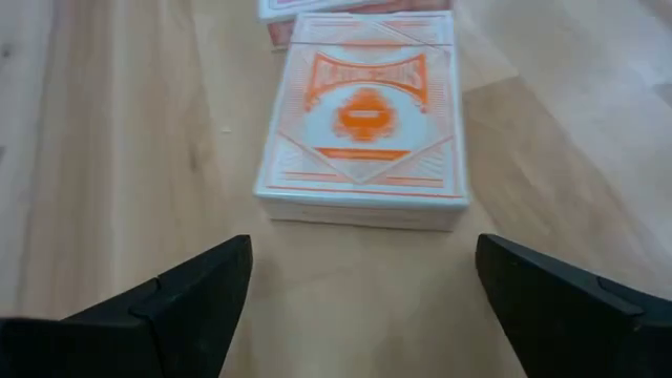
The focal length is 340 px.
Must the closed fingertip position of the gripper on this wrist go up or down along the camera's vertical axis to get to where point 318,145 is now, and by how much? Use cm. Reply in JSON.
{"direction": "up", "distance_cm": 3.5}

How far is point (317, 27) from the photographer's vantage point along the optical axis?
0.145 m

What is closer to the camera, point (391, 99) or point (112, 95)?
point (391, 99)

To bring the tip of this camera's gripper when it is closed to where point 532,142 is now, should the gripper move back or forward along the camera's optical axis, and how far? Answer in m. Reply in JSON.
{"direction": "forward", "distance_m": 0.020}

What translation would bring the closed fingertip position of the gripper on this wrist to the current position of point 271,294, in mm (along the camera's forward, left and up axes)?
(2, 32, -15)

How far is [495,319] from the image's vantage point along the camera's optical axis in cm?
10.2

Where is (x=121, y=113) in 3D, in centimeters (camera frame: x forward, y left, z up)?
(15.5, 10.0, 3.6)

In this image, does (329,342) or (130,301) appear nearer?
(130,301)

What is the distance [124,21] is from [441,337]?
0.223 meters

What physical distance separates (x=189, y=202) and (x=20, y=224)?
0.068 m

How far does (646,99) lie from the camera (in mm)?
134

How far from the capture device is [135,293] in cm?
6.7

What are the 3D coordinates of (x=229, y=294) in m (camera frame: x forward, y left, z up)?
(0.088, 0.028, -0.027)

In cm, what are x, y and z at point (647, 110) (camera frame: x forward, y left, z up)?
(13.2, -12.1, 3.2)

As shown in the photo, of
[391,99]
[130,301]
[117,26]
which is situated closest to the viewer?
[130,301]

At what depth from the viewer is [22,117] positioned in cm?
16.0

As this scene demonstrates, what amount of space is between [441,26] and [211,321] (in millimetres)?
135

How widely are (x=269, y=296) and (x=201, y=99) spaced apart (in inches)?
3.83

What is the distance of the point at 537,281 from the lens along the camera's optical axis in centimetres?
7.9

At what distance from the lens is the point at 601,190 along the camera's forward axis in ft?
0.388

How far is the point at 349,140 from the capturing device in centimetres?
11.5

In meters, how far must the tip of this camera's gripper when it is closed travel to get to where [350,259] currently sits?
0.009

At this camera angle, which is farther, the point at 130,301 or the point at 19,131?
the point at 19,131

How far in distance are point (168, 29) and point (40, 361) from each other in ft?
0.615

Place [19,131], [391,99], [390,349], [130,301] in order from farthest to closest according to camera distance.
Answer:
[19,131] → [391,99] → [390,349] → [130,301]

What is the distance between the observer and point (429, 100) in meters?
0.120
